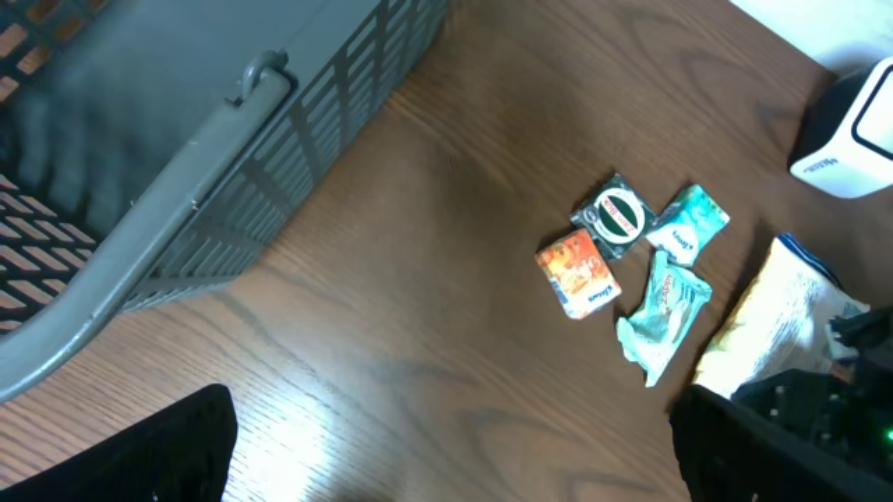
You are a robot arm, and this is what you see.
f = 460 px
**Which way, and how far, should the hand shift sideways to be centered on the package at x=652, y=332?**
198 mm to the right.

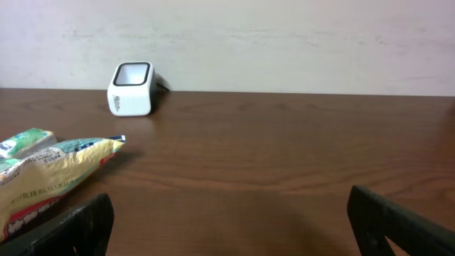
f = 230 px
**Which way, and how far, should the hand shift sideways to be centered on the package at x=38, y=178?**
204 mm to the left.

